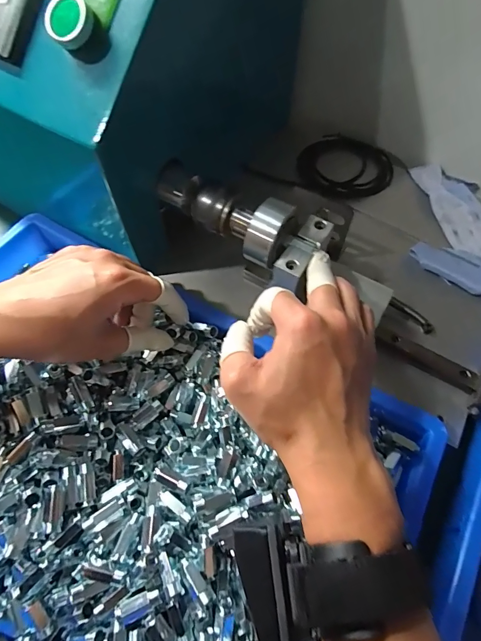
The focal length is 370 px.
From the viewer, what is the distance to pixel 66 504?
0.821 ft

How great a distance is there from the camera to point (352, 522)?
0.174 m

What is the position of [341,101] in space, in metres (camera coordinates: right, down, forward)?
(0.132, -0.283, 0.474)

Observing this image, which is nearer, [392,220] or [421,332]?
[421,332]

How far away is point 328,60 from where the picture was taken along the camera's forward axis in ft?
1.457

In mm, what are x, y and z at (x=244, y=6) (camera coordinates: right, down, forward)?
(5, -391, 460)

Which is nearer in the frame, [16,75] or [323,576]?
[323,576]

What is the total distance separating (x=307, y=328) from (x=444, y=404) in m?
0.176

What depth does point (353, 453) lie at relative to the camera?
0.195 m

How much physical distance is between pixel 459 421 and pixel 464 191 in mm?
260

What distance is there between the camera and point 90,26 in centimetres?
22.7

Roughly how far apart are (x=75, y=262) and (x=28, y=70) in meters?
0.131

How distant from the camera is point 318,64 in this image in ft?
1.478

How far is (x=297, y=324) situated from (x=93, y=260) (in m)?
0.145

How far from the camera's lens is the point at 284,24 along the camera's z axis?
0.484 metres

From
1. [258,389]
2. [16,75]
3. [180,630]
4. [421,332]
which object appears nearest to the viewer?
[258,389]

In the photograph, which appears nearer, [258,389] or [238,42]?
[258,389]

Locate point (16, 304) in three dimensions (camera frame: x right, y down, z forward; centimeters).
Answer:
(-13.6, -1.0, 23.1)

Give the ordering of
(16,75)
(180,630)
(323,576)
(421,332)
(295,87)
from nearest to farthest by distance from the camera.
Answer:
1. (323,576)
2. (180,630)
3. (16,75)
4. (421,332)
5. (295,87)

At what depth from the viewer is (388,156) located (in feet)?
1.501

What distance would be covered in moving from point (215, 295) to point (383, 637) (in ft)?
0.931

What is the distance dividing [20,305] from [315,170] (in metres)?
0.353

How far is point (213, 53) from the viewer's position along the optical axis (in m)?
0.504
